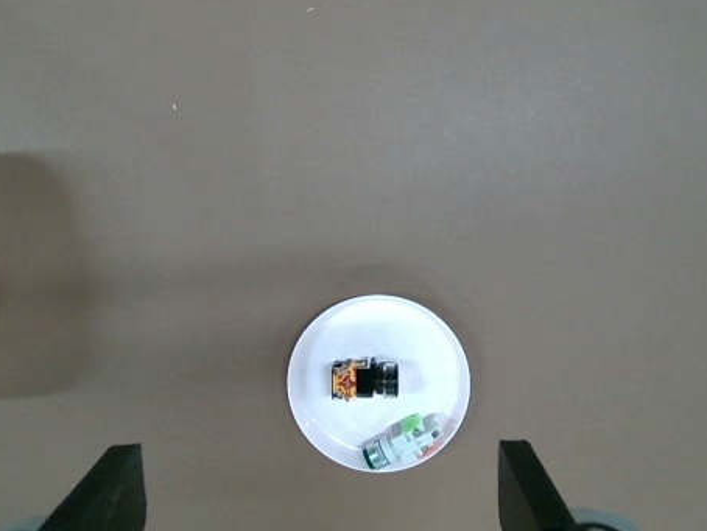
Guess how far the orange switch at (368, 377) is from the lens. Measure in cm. 60 centimetres
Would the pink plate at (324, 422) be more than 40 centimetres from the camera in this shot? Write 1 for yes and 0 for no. 1
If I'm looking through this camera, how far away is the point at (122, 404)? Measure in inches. 26 inches
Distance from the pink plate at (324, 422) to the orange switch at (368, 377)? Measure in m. 0.08 metres
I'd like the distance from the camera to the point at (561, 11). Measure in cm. 57 centimetres
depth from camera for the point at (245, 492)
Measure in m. 0.66 metres
